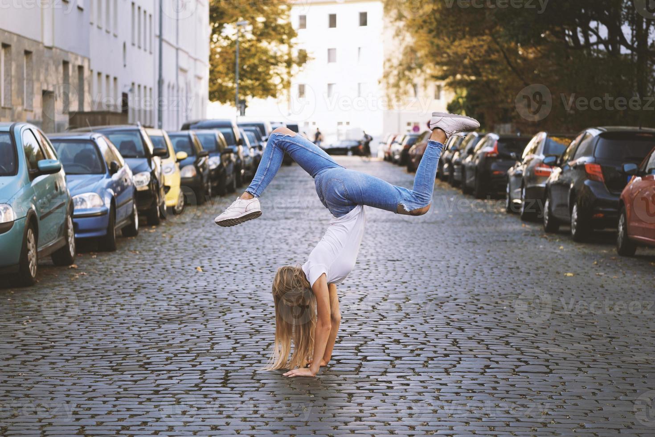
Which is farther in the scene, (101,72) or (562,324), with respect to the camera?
(101,72)

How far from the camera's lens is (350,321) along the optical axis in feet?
30.3

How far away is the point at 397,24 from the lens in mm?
68938

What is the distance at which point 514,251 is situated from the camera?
15.6m

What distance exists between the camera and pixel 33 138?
512 inches

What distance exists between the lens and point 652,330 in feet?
29.7

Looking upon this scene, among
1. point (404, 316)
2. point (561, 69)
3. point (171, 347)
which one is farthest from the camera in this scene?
point (561, 69)

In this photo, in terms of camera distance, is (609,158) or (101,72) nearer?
(609,158)

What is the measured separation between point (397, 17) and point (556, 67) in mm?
27772

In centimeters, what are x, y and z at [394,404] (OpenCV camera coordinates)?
(36, 99, 625)

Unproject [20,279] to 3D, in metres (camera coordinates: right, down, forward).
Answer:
(-2.99, 0.60, 11.40)

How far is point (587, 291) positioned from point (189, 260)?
16.9 feet

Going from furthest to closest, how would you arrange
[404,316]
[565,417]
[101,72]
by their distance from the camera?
[101,72] > [404,316] > [565,417]

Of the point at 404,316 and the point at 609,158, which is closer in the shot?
the point at 404,316

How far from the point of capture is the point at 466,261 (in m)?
14.3

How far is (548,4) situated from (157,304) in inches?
712

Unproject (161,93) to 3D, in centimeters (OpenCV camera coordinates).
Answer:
(-648, -485, 4569)

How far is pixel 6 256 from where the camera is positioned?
10984mm

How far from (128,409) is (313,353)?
1.33 meters

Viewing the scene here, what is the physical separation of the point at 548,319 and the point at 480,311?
65 cm

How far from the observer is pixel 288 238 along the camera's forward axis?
56.7 feet

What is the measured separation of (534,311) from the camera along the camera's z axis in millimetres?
9906

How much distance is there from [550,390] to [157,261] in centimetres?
822
